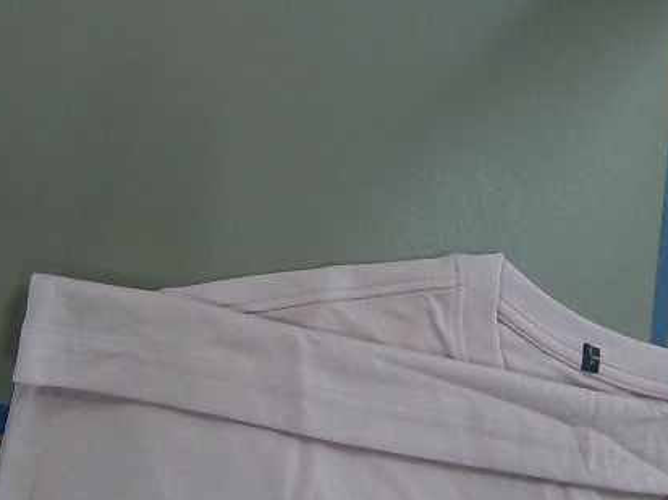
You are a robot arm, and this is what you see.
- Does the gap between the lens and the spot at (123, 395) exceed 12 centimetres? True or false?
- True.
- Depth estimate for the spot at (361, 101), please. (Unit: centimetres)
- 35.2 centimetres.
- Would the spot at (566, 65) be more than 20 centimetres from the camera in this shot? True or false?
- True.
- What's the distance from my viewpoint to the spot at (471, 327) in centimetres?
- 33.8 centimetres.
- How far does the camera sit from the spot at (154, 206) in centimetres?
- 30.8 centimetres.
- How far away does the spot at (169, 101) sit from the point where this was shot in centimetres?
- 32.2 centimetres.
- depth from camera for the spot at (118, 154)
(Unit: centimetres)
- 30.8 centimetres.
